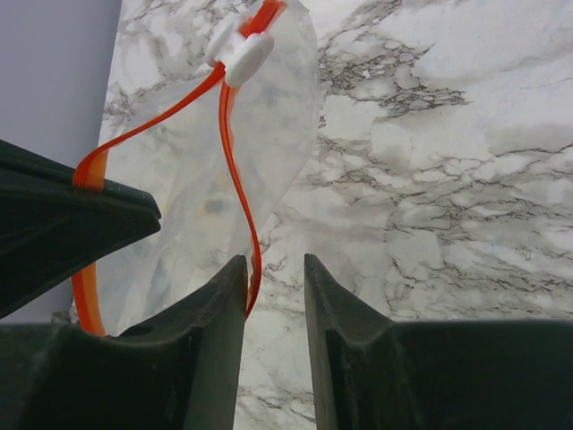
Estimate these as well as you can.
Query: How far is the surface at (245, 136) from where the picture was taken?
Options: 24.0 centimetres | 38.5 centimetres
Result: 38.5 centimetres
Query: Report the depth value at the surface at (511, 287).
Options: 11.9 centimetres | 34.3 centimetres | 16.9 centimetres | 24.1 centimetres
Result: 24.1 centimetres
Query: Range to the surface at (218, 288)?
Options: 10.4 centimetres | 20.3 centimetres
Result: 10.4 centimetres
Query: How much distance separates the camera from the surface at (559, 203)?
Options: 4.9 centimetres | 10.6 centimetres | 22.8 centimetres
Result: 22.8 centimetres
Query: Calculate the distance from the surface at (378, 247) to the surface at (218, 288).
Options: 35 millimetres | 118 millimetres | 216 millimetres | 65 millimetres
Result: 216 millimetres
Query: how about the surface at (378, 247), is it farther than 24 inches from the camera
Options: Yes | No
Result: No
